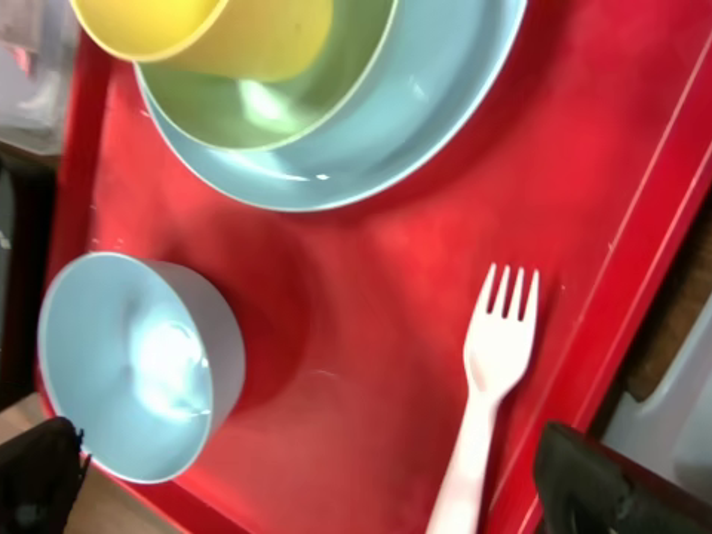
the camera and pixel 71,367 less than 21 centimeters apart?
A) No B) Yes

A

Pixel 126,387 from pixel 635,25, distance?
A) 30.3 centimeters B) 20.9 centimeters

A

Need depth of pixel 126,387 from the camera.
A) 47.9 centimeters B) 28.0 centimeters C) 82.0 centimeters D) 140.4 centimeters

B

